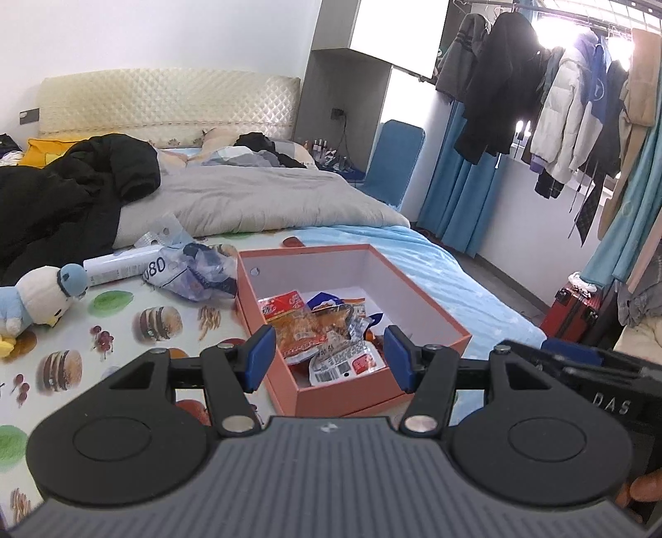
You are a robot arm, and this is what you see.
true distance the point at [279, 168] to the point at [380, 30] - 3.8 ft
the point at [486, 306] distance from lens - 2.6 ft
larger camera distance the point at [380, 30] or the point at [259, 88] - the point at [259, 88]
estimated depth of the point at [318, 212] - 3.2 ft
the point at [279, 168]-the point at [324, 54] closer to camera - the point at [279, 168]
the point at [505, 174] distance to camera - 6.7 ft
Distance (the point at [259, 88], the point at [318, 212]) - 4.4 ft
